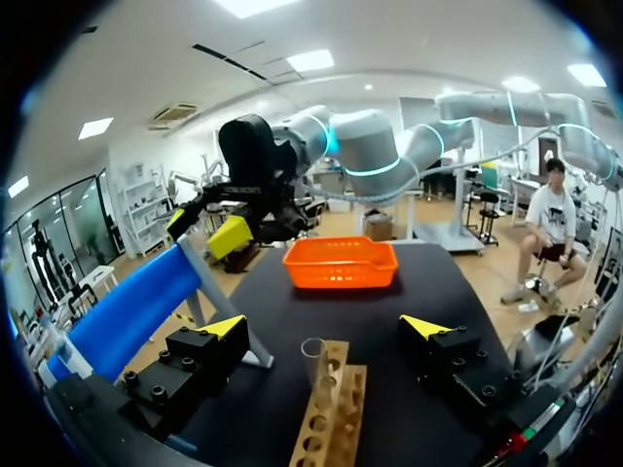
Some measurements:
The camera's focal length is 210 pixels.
Given the tube @ column 313, row 366 and the point at column 305, row 402, return the one closer to the camera.
the tube @ column 313, row 366
Given the point at column 447, row 323 and the point at column 235, row 269, return the one closer to the camera.
the point at column 447, row 323
Given the point at column 483, row 266 and the point at column 382, row 87, return the one closer to the camera.
the point at column 483, row 266
Given the point at column 260, row 293 and the point at column 189, row 288, return the one closer to the camera.
the point at column 189, row 288
How long would a straight line from the tube @ column 313, row 366 to the point at column 305, row 402 be? Measure in inches. No need to be exact.
8 in
Distance of the point at column 235, row 269 relative to the point at column 447, row 323? Measure in inches. No need to be exact.
88 in
